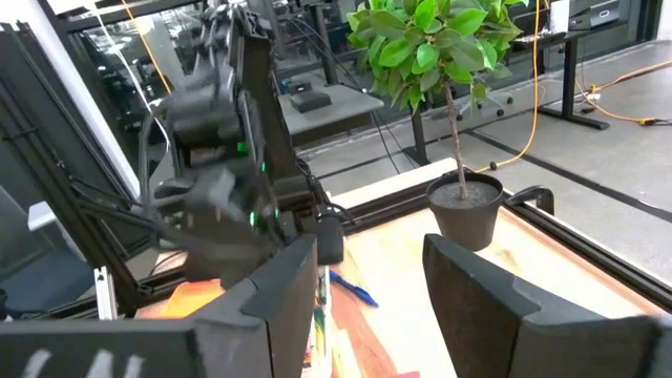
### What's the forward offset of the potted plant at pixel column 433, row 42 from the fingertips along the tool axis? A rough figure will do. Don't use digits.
Thirty-two centimetres.

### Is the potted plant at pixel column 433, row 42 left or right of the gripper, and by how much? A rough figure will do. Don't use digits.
Right: nine centimetres.

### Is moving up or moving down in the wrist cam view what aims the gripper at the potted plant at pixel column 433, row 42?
Up.

